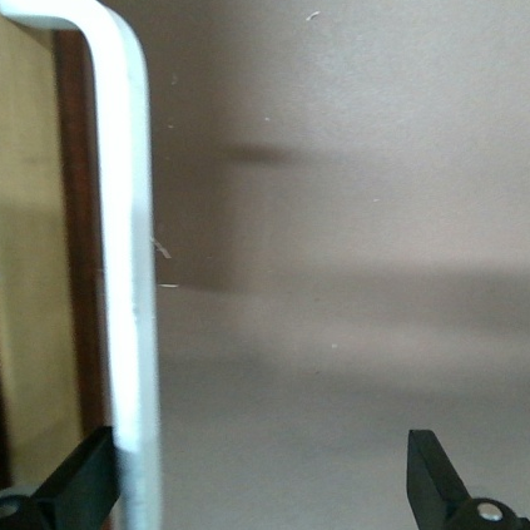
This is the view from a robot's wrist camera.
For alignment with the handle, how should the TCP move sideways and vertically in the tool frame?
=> 5cm left, then 13cm up.
